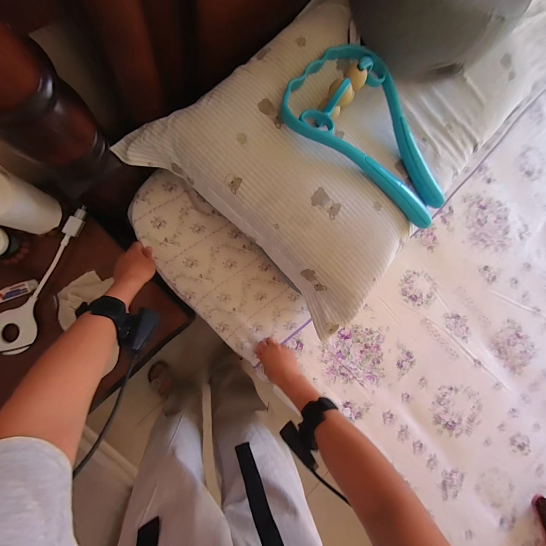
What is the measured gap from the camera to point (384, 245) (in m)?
0.416

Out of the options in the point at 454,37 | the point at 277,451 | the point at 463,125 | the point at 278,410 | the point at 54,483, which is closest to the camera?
the point at 54,483

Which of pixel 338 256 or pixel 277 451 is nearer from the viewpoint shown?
pixel 338 256

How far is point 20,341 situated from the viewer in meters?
0.495

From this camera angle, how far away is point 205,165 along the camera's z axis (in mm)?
393

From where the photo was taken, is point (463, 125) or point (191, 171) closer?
point (191, 171)

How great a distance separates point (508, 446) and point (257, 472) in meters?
0.793

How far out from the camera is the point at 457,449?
28.71 inches

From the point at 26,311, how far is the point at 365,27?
779 mm

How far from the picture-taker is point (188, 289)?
542 mm

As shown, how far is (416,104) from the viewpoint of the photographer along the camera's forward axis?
1.492 feet

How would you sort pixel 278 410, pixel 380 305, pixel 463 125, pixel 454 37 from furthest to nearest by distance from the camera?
pixel 278 410 > pixel 380 305 > pixel 463 125 > pixel 454 37

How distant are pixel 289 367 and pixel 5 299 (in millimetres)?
558

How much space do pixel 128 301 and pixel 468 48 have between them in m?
0.627

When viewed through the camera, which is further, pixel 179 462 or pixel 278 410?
pixel 278 410

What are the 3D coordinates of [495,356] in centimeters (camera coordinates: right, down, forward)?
(66.4, 24.9, 77.0)

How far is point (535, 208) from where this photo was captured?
2.697 feet

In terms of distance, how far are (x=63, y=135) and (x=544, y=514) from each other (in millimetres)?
1436

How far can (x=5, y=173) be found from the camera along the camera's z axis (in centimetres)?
38.1

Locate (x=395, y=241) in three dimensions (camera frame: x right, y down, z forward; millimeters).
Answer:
(204, -53, 430)

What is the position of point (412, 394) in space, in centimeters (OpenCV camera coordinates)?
(37.9, 32.8, 70.0)

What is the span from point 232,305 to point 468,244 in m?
0.699

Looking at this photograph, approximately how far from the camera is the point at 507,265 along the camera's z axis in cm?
79.1
